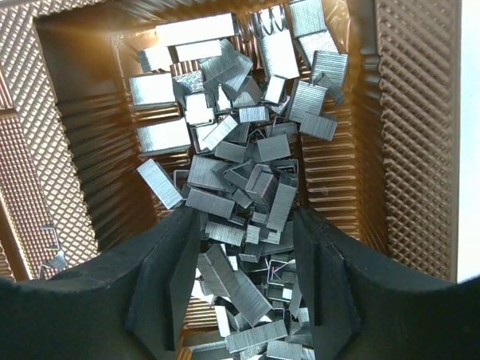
(1) Is the brown tray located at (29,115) positioned to the left or right of the gripper in this frame? Reply in plain English.
Solution: Left for the brown tray.
(2) How far away does the brown tray sit from the point where this was shot? A rough figure will do. Reply in plain English.
Solution: The depth is 11cm.
